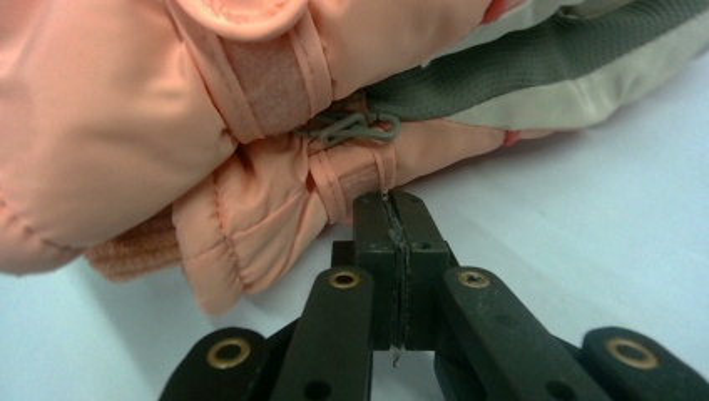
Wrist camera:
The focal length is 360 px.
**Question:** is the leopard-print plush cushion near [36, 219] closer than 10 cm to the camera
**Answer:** leopard-print plush cushion not found

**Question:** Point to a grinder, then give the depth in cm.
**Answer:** can't see any grinder

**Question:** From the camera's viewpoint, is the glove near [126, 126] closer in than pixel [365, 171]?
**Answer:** yes

